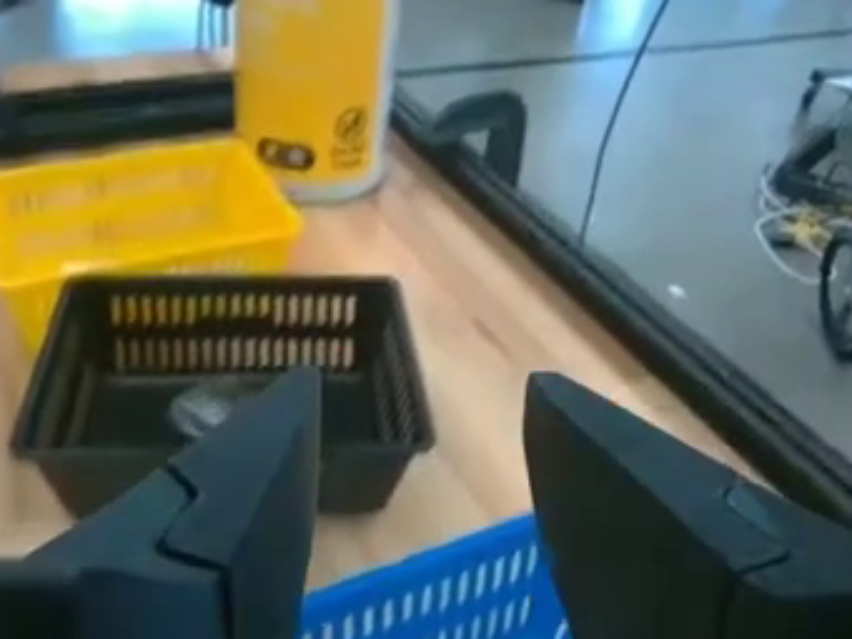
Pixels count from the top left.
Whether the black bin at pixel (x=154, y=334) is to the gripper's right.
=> no
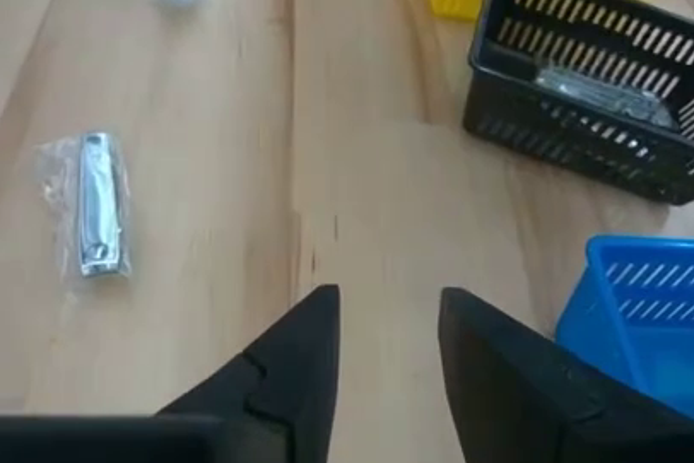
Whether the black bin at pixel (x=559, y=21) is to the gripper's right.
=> yes
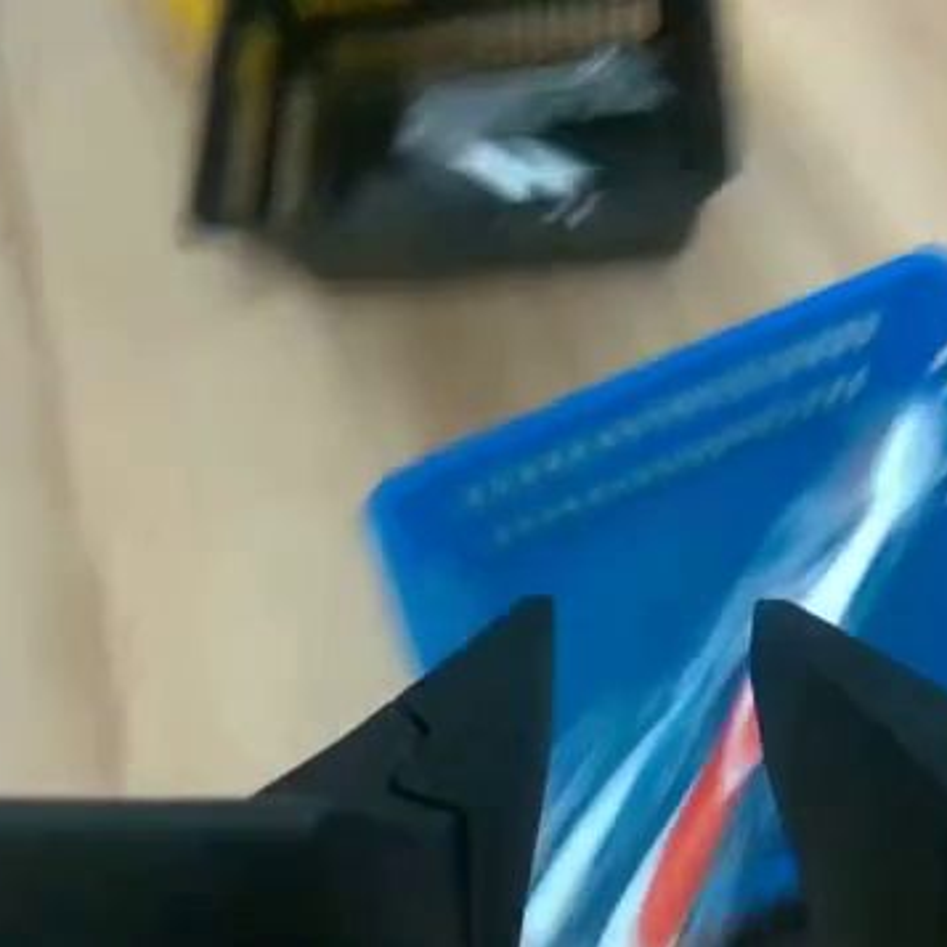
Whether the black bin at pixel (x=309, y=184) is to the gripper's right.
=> no
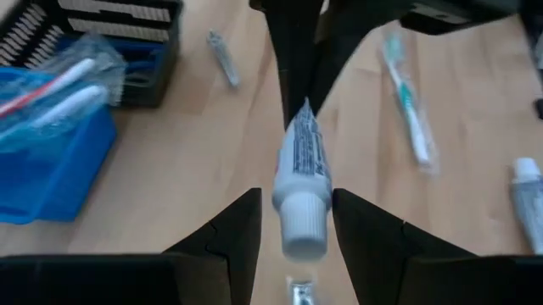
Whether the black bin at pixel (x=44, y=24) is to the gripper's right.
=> no
